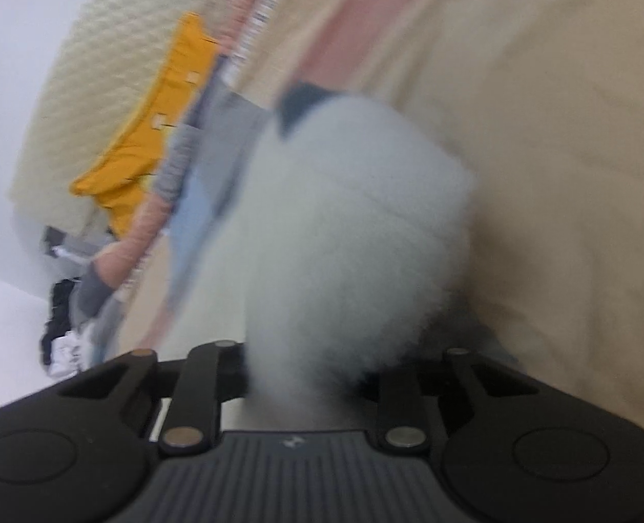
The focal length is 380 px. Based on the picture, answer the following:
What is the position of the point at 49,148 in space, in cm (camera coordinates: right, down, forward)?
(-91.1, -36.9, 100.2)

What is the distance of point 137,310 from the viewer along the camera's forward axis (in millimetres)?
710

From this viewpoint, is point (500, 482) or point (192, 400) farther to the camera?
point (192, 400)

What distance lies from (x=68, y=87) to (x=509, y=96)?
1.244 meters

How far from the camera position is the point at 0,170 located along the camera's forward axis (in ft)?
3.419

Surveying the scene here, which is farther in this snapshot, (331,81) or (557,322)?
(331,81)

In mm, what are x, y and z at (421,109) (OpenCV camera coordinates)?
(69, -102, 238)

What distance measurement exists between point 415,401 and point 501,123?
0.553ft

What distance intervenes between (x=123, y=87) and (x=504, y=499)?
125.2 centimetres

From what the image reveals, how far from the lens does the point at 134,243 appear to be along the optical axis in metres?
0.760

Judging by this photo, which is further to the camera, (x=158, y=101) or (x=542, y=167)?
(x=158, y=101)

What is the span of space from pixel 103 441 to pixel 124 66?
1.209 meters

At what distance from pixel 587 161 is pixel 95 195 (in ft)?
3.979

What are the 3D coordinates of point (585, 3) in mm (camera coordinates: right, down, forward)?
(159, -145, 143)

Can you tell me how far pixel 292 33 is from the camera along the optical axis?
541mm

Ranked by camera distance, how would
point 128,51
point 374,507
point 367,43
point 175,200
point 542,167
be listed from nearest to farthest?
point 374,507 → point 542,167 → point 367,43 → point 175,200 → point 128,51

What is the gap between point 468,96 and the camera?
0.205 m

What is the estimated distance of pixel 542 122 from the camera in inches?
6.29

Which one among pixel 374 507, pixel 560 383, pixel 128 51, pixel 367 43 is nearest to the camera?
pixel 374 507

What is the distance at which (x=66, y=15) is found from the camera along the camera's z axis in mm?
838

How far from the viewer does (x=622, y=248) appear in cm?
11.4

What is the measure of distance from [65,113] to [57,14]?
0.364m

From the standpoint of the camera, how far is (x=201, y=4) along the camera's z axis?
2.912ft
